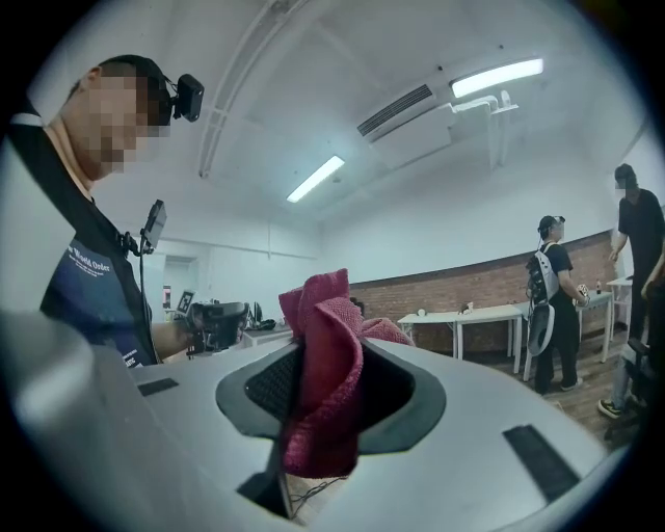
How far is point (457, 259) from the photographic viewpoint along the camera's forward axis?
2.057 meters

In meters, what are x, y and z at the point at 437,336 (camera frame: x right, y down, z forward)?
(1.789, 1.226, 2.207)

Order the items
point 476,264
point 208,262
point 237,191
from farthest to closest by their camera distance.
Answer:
point 237,191
point 208,262
point 476,264

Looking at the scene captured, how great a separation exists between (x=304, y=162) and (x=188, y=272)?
2.855 metres

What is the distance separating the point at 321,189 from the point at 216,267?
8.128ft

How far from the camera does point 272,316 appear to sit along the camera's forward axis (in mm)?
3008

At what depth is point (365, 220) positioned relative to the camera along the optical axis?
132.49 inches

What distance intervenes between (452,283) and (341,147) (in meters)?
2.864

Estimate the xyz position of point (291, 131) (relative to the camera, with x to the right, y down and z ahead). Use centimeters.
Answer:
(-59.1, -196.3, 191.0)

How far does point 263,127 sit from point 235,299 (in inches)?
113.79

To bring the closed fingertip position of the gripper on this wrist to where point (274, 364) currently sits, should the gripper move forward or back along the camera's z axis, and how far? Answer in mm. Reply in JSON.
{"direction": "back", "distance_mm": 41}

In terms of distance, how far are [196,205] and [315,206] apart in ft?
8.090

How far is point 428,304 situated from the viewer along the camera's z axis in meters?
2.424

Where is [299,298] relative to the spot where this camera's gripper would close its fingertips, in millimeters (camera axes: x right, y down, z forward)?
(-16, -27, 7)

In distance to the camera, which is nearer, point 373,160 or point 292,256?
point 373,160

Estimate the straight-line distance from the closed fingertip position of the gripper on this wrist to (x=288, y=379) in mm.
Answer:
38

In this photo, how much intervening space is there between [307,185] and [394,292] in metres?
2.489

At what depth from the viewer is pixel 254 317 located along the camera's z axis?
94.50 inches

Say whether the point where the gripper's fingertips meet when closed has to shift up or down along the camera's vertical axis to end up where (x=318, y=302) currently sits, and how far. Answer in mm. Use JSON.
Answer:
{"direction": "up", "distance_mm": 26}

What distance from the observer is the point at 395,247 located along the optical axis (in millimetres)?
2834

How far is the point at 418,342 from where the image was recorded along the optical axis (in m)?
2.413

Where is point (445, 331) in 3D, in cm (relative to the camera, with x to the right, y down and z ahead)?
(187.5, 113.5, 213.9)

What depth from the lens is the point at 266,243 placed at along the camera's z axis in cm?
321.6

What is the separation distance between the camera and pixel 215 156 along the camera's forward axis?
1999mm

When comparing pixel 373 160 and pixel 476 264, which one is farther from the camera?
pixel 373 160

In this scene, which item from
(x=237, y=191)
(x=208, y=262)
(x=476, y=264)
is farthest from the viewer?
(x=237, y=191)

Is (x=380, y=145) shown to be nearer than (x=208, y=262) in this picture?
Yes
